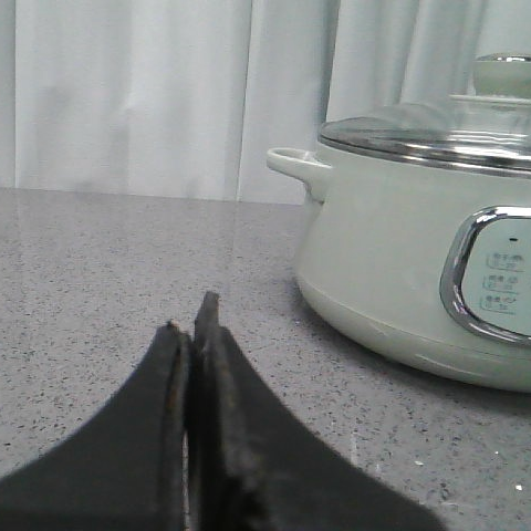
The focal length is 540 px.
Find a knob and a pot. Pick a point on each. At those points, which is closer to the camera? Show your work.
Knob: pixel (510, 75), depth ≈ 34.9 cm
Pot: pixel (419, 278), depth ≈ 30.6 cm
Compare the depths: 30.6 < 34.9
Closer: pot
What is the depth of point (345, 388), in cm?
32.0
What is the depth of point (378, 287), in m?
0.324
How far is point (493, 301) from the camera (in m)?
0.284
